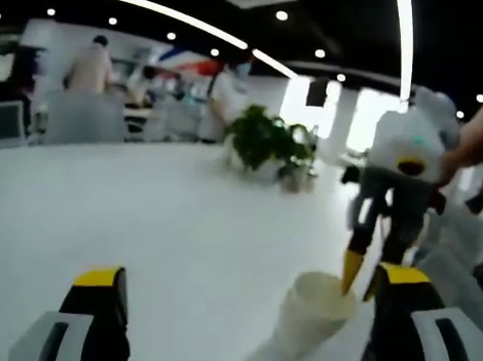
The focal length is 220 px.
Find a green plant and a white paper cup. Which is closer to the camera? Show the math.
Green plant: at (262, 136), depth: about 79.8 cm
White paper cup: at (318, 318), depth: about 16.3 cm
Depths: 16.3 < 79.8
Answer: white paper cup
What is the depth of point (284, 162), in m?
0.94
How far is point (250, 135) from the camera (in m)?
0.84
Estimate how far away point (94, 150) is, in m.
0.79
